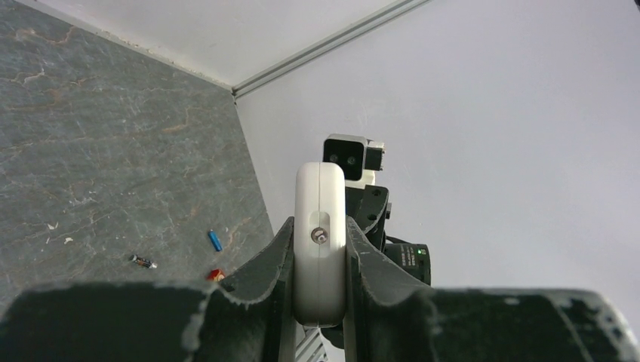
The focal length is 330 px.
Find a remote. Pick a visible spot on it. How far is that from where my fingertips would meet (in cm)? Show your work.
Where the fingertips would meet: at (320, 224), depth ≈ 14.9 cm
Remote: at (320, 196), depth ≈ 11.0 cm
Ahead = object depth − fingertip depth = 11.0 − 14.9 = -3.9 cm
Right of the fingertips ≈ 0.1 cm
Down from the fingertips ≈ -1.4 cm
Straight-line distance = √(ahead² + right² + down²) = √((-3.9)² + 0.1² + (-1.4)²) = 4.1 cm
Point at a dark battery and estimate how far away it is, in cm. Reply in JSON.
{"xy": [142, 262], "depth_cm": 49.3}
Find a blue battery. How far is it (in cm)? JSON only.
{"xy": [215, 240], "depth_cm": 65.3}
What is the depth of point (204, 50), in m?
0.76
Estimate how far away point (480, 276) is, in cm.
76.1
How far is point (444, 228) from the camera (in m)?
0.79
